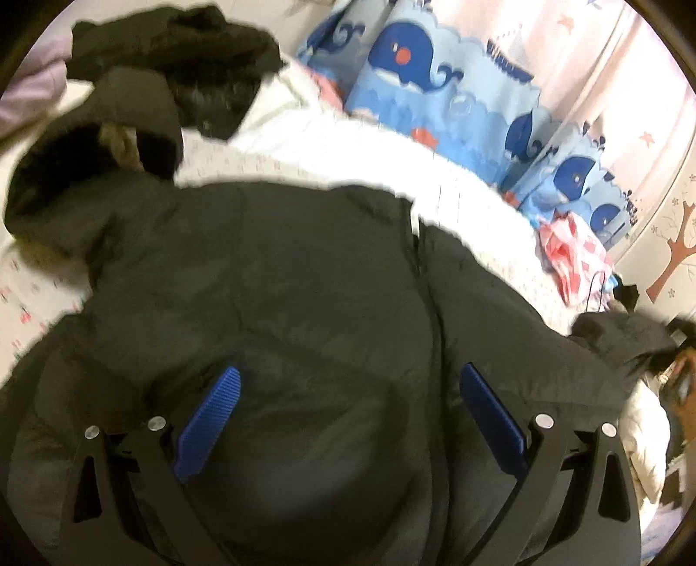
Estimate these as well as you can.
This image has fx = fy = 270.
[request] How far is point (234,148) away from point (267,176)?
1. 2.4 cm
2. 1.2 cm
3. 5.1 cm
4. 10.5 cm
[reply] 4
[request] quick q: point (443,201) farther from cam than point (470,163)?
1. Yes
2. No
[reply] 2
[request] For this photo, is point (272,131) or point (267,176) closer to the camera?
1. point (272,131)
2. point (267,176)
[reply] 2
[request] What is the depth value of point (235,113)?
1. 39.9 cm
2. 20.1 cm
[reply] 1
